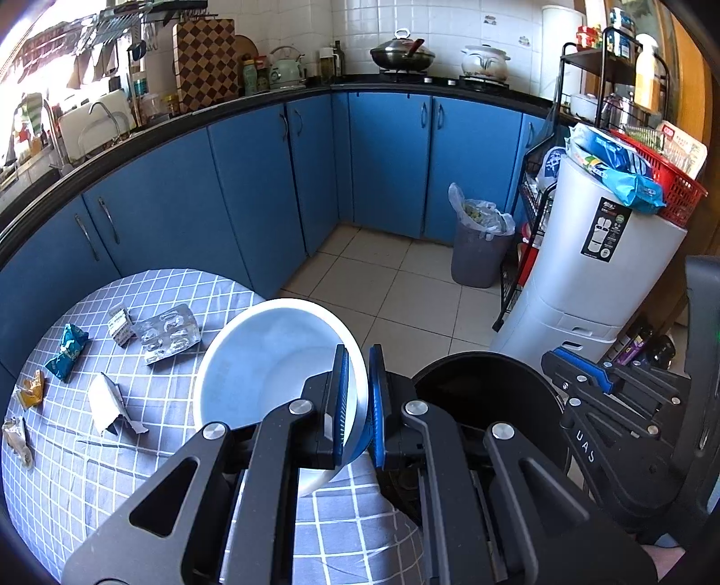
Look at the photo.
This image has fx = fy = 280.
From the camera, how far is the bag at pixel (491, 219)? ~97.3 cm.
Which of these two is further from the camera: the black bin at pixel (473, 360), pixel (177, 193)? Pixel (177, 193).
What's the camera's distance to the bowl at pixel (269, 360)? ~13.4 cm.
distance camera the silver blister pack at pixel (168, 333) ~22.8 cm.
